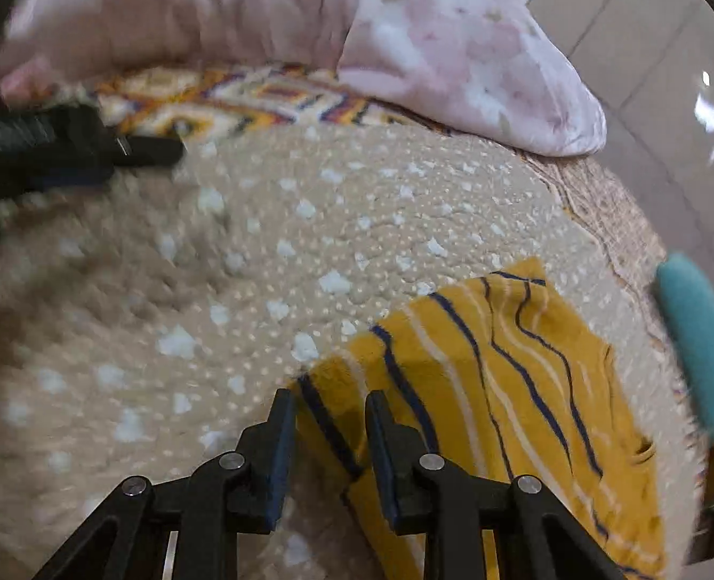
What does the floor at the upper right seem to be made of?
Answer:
It seems to be made of smooth, shiny tiles.
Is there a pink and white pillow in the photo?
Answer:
Yes, there is a pink and white pillow near the top.
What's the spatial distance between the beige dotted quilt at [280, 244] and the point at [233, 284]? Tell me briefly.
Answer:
Roughly 1.5 in.
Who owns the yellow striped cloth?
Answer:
The photo can't show that.
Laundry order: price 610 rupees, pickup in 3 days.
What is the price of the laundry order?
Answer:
The price of the laundry order is 610 rupees.
